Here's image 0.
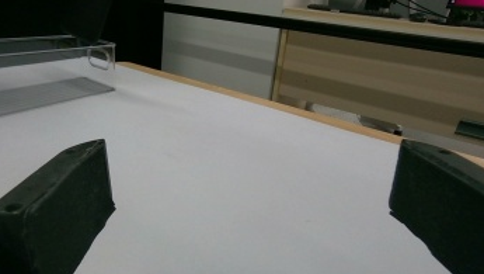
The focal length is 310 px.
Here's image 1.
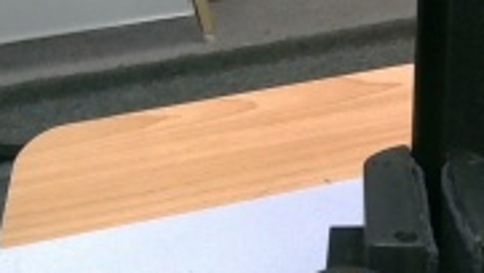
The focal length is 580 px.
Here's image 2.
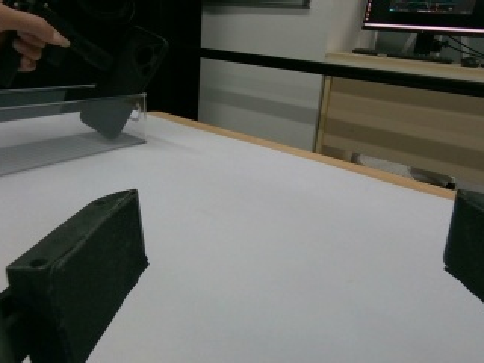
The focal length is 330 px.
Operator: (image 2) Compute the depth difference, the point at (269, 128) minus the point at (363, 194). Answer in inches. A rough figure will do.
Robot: 52
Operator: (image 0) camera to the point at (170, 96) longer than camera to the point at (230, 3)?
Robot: No.
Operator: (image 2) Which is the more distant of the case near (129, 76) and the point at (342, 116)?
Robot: point at (342, 116)
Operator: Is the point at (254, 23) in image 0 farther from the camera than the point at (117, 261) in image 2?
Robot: Yes.
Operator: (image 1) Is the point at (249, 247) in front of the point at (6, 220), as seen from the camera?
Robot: Yes.
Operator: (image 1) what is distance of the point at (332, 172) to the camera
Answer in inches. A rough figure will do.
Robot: 12
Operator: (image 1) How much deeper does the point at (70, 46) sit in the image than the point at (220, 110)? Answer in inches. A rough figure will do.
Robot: 42
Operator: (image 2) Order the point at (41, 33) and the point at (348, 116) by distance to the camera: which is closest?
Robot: point at (41, 33)
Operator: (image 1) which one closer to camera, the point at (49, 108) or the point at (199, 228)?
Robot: point at (199, 228)
